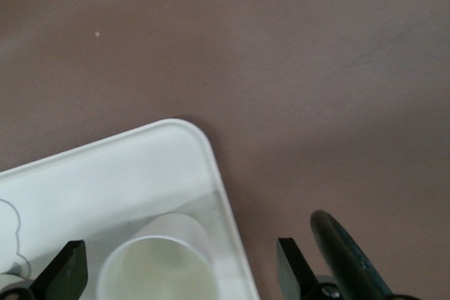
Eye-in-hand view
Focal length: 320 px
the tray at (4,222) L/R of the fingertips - Left
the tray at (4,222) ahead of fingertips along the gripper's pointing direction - 12.6cm
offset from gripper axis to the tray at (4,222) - Left 16.9cm, then down 4.3cm
